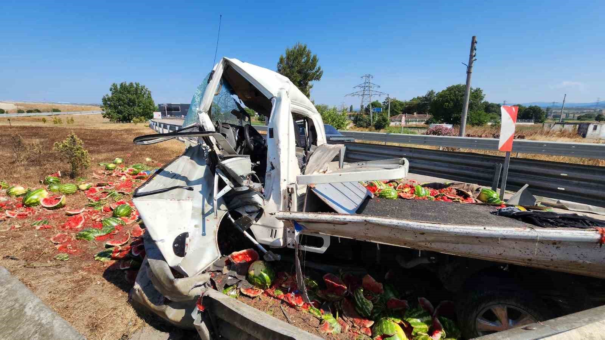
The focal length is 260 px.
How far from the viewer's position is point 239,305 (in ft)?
7.57

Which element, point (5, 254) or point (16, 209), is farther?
point (16, 209)

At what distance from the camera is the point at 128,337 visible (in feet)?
8.27

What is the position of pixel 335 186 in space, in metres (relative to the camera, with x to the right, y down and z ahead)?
(0.45, 0.22, 3.60)

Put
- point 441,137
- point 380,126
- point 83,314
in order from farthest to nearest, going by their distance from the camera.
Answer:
point 380,126 → point 441,137 → point 83,314

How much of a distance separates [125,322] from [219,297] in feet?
3.88

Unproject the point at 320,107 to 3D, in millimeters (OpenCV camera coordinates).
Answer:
(2246, -7664, 31766)

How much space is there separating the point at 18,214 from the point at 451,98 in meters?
59.2

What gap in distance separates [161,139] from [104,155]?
11030 mm

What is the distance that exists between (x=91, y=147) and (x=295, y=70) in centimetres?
2394

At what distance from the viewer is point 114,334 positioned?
2.53 metres

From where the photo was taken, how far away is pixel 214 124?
353 cm

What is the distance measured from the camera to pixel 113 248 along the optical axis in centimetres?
397

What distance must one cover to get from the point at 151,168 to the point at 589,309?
1040 centimetres

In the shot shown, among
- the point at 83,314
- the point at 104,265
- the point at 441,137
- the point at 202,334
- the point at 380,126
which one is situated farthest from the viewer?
the point at 380,126

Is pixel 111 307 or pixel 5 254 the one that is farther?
pixel 5 254

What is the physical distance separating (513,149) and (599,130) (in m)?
27.2

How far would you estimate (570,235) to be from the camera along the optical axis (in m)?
1.75

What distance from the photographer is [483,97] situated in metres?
49.4

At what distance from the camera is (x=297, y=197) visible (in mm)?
3016

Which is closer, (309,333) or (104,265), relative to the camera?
(309,333)

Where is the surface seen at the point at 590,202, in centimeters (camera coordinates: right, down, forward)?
(543, 62, 490)

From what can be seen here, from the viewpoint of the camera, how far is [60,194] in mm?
5957
